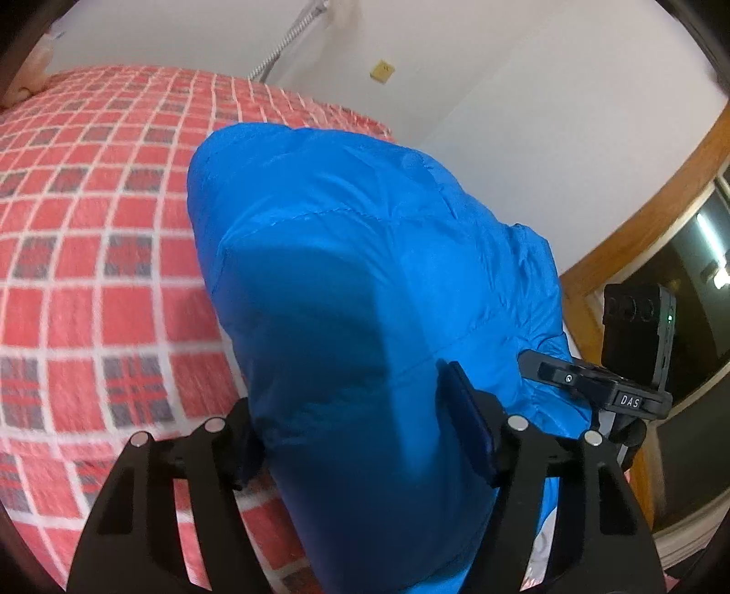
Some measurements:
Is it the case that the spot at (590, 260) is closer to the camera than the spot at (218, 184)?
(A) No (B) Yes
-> A
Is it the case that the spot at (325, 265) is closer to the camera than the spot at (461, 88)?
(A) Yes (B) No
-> A
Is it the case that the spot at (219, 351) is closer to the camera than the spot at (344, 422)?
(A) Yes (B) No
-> B
